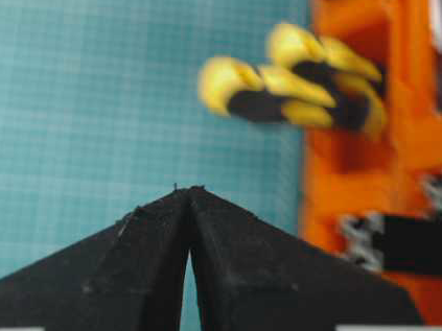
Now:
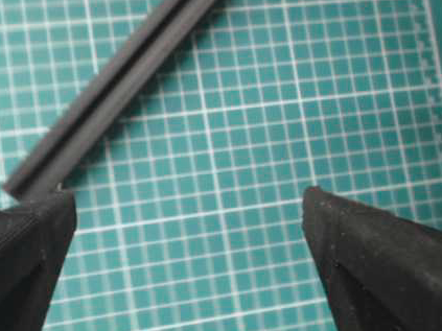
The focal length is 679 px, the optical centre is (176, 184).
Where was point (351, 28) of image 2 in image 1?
hidden
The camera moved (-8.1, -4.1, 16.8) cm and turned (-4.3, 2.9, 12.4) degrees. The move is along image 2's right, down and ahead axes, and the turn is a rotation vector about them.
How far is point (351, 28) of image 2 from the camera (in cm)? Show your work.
In image 1: hidden, so can't triangulate
Depth ≈ 33.2 cm
